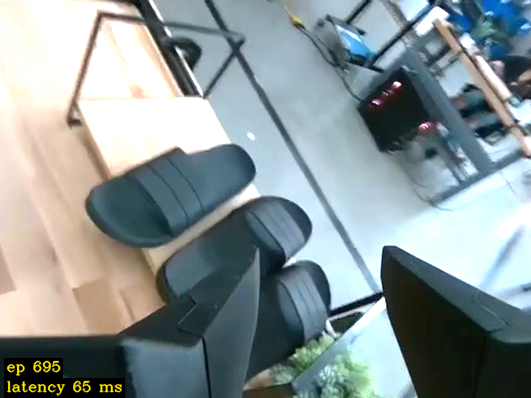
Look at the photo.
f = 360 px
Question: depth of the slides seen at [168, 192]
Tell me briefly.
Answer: About 0.402 m.

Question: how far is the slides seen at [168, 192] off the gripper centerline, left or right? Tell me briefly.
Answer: Probably 0.149 m to the left.

